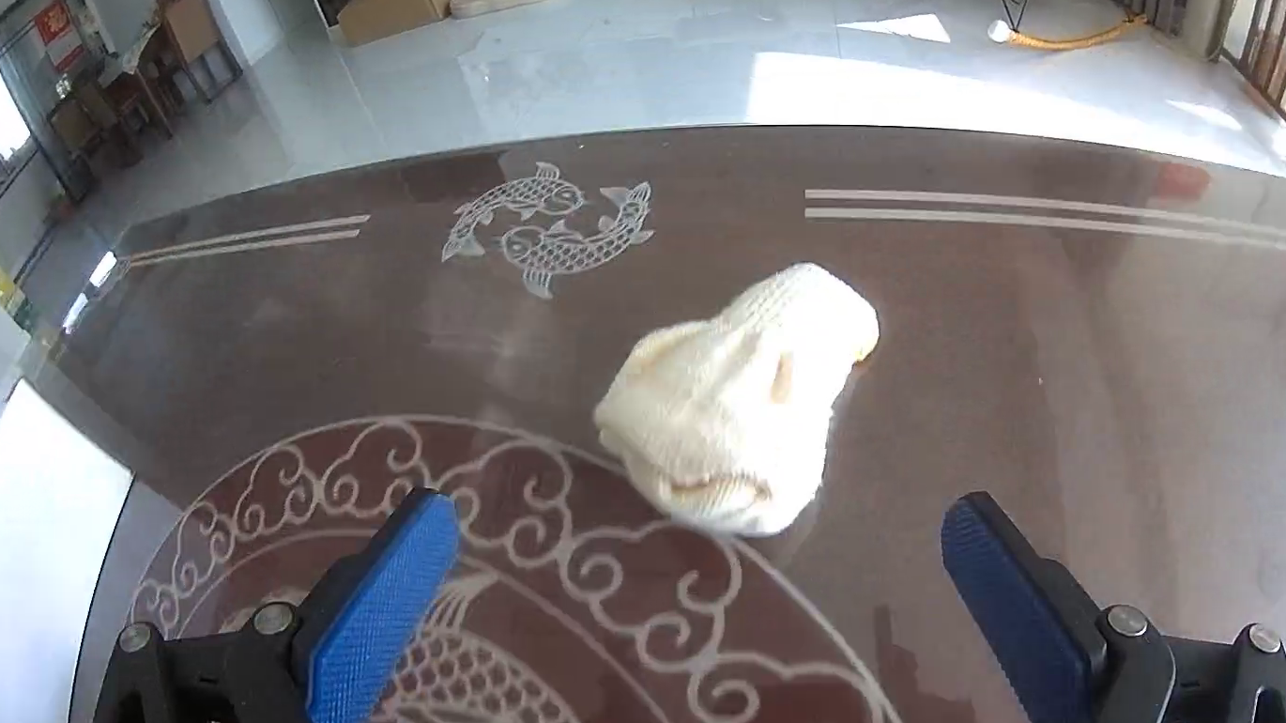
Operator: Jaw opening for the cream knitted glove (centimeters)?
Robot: 6.1
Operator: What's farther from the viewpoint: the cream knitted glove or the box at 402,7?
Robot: box
